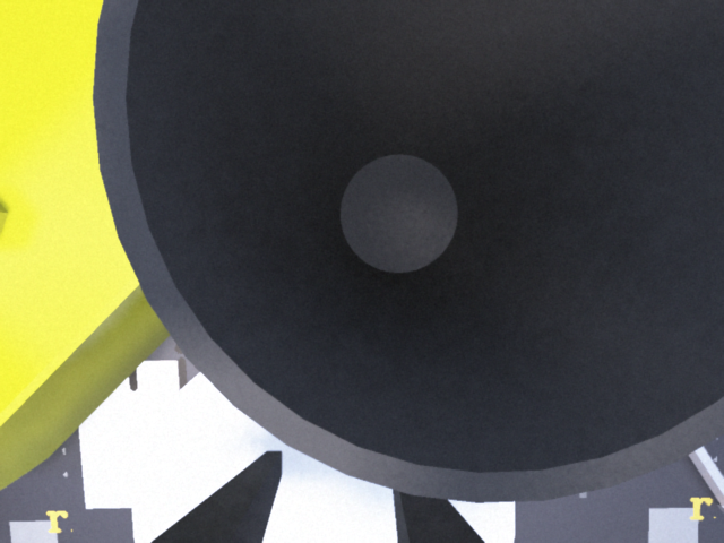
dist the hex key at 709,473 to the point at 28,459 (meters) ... 0.254
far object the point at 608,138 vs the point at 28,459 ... point at 28,459
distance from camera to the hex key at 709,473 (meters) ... 0.146
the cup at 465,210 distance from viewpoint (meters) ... 0.134
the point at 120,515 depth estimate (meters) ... 0.158
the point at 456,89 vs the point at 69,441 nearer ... point at 456,89
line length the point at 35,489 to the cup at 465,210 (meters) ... 0.208
